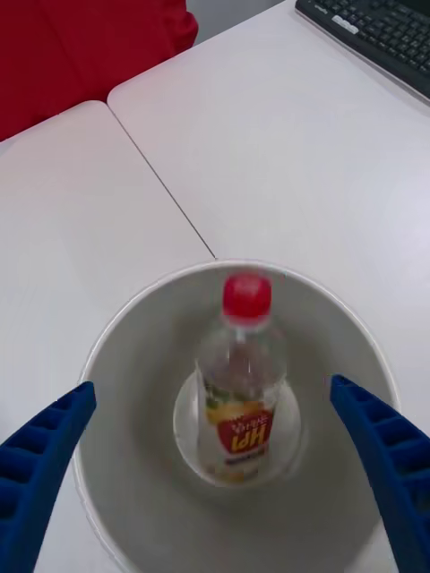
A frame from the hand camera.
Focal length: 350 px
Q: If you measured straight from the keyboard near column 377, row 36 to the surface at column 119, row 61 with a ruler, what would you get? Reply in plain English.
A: 466 mm or so.
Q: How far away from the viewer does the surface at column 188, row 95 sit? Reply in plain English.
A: Somewhere near 625 mm.
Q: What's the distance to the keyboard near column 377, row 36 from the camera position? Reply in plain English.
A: About 627 mm from the camera.
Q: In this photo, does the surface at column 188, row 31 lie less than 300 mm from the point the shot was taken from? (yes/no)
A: no
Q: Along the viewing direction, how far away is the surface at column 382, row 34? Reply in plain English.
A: Looks like 626 mm.
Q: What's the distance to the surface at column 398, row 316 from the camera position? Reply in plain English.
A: Depth: 459 mm.
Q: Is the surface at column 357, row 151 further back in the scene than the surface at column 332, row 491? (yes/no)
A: yes
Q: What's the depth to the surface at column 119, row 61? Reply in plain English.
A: Roughly 619 mm from the viewpoint.
